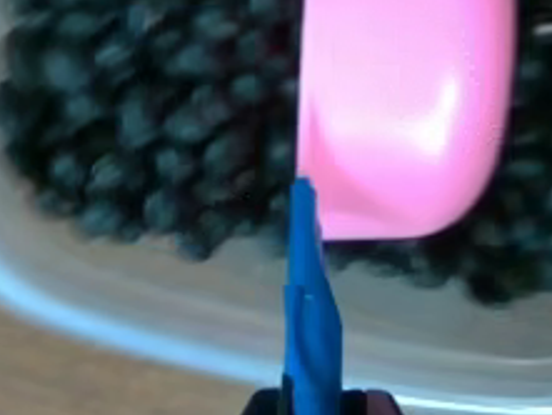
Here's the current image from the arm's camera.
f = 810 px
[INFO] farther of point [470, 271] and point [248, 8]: point [470, 271]
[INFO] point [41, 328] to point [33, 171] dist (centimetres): 8.0
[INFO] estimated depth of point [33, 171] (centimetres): 15.1
